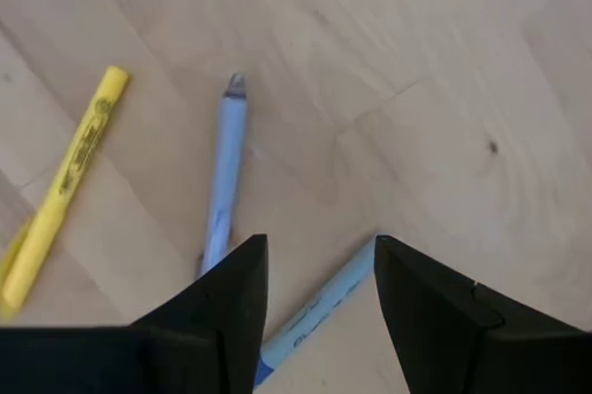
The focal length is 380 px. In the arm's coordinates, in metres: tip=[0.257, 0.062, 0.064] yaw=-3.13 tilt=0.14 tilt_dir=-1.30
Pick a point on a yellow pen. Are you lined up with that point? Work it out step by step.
Yellow pen: pixel (29, 246)
Where the gripper would land: (310, 189)
Error right in the image ~ -0.133 m
Error up in the image ~ -0.027 m
Image right, in the arm's axes = (cos(yaw), sin(yaw)) = (cos(-3.13), sin(-3.13)) = (-1.000, -0.012)
Image up, in the arm's axes = (-sin(yaw), cos(yaw)) = (0.012, -1.000)
Move = error right * image right + error up * image up = -0.133 * (-1.000, -0.012) + (-0.027) * (0.012, -1.000) = (0.133, 0.029) m
Goal = tip + move = (0.257, 0.062) + (0.133, 0.029) = (0.390, 0.091) m
Length of the move = sqrt(0.133**2 + 0.029**2) = 0.136 m
Lined up (within 0.02 m)? 0.136 >= 0.02, so no
